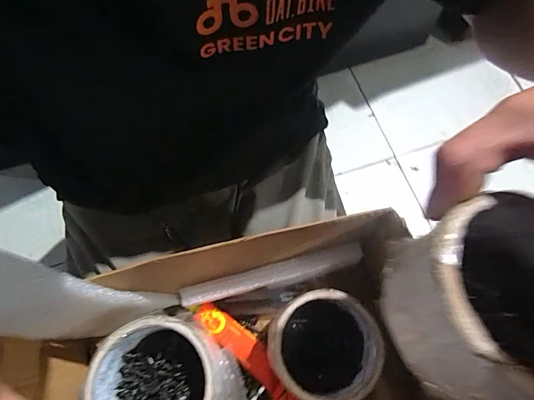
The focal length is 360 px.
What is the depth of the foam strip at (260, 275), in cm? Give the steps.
Opposite edges: (180, 304), (362, 251)
Real size ≈ 15.7 cm
Size in pixels = sqrt((362 - 180)^2 + (304 - 251)^2) = 190 px
Distance = focal length * real size / size in pixels = 360 * 15.7 / 190 = 29.7 cm
